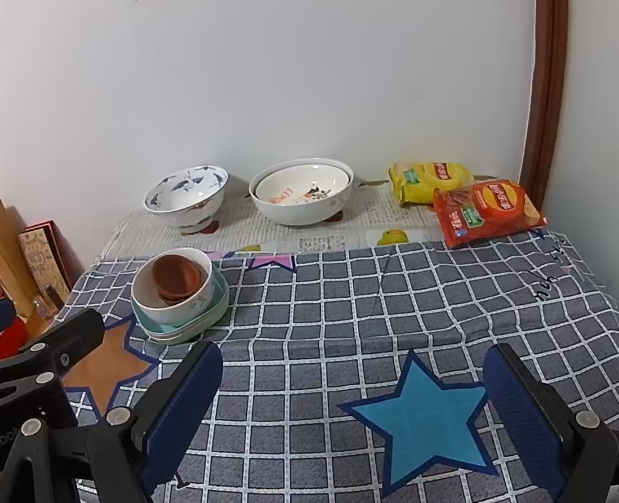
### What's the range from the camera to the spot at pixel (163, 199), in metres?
0.697

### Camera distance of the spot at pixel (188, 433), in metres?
0.090

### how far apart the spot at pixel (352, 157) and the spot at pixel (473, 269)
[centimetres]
37.2

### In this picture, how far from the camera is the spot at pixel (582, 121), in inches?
19.8

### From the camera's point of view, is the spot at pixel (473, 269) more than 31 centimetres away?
yes

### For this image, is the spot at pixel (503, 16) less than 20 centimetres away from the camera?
no

